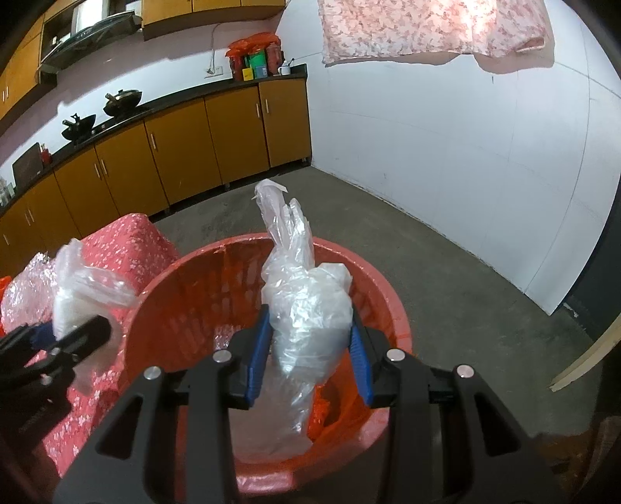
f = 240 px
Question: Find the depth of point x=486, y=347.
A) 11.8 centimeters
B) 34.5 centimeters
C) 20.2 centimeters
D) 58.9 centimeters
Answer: D

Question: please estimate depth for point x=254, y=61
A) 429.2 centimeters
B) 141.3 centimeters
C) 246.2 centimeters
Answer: B

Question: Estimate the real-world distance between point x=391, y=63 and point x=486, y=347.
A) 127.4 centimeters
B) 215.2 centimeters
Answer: A

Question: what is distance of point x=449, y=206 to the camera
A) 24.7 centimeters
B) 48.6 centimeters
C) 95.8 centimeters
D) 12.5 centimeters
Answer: C

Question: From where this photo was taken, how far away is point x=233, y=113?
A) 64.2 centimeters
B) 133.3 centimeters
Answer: B

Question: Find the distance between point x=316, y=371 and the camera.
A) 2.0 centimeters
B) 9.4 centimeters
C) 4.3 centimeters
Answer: B

